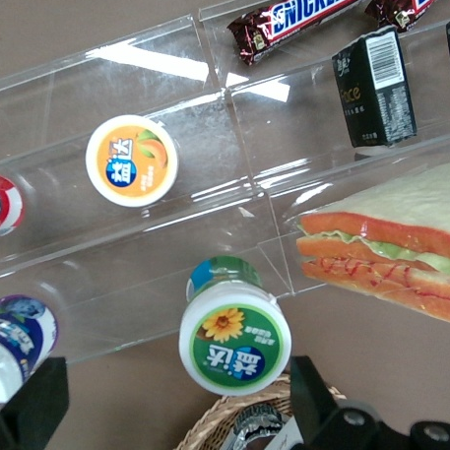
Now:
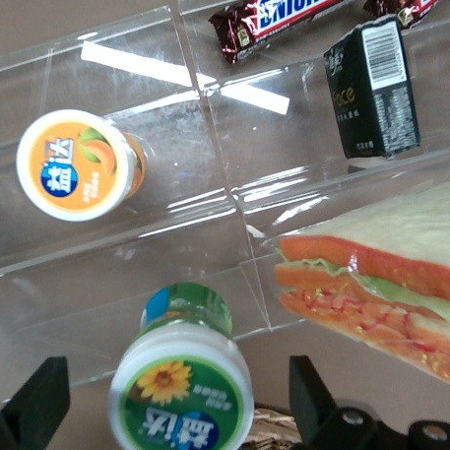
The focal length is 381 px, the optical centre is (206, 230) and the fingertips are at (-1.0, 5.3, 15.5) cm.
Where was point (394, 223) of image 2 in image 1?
[395, 199]
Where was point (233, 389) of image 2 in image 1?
[275, 329]
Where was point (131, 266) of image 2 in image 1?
[176, 244]
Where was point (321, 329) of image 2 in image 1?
[337, 290]
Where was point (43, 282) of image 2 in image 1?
[104, 259]
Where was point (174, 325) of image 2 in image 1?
[225, 283]
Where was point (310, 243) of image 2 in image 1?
[327, 218]
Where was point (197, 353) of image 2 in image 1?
[246, 302]
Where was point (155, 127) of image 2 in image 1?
[186, 125]
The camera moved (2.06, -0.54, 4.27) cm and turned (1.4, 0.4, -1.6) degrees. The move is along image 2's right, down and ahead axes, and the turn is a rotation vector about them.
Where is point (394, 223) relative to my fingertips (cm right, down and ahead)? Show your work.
In image 1: (395, 199)
Lens distortion: small
With the camera's turn undone = (395, 199) rotated by (-1.4, -0.4, 1.6) degrees = (392, 214)
Shift in y = 214 - 223 = -9 px, too small to triangulate
Estimated depth: about 16.1 cm
Right of the camera = (x - centre x) * depth / focal length = (394 - 206) * 16.1 / 381 = 7.9 cm
Down from the camera = (y - centre y) * depth / focal length = (223 - 230) * 16.1 / 381 = -0.3 cm
Offset = (right, down, depth) - fingertips = (7.9, -0.3, 16.1) - (-1.0, 5.3, 15.5) = (8.9, -5.6, 0.6) cm
Between the fingers? no
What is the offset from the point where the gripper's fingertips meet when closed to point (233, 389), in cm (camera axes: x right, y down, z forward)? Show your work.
In image 1: (275, 329)
Lens distortion: small
With the camera's turn undone = (275, 329) rotated by (-1.4, -0.4, 1.6) degrees = (270, 341)
Shift in y = 341 - 389 = -48 px
Pixels from centre = 341 - 230 = 111 px
Depth = (focal length * move down - pixels from centre * move ahead) / shift = (381 * (-0.54) - 111 * 4.27) / (-48) = (-205.74 - 473.97) / (-48) = -679.71 / (-48) = 14.2 cm
Right of the camera = (x - centre x) * depth / focal length = (233 - 206) * 14.2 / 381 = 1.0 cm
Down from the camera = (y - centre y) * depth / focal length = (389 - 230) * 14.2 / 381 = 5.9 cm
Offset = (right, down, depth) - fingertips = (1.0, 5.9, 14.2) - (-1.0, 5.3, 15.5) = (2.0, 0.6, -1.3) cm
Between the fingers? maybe
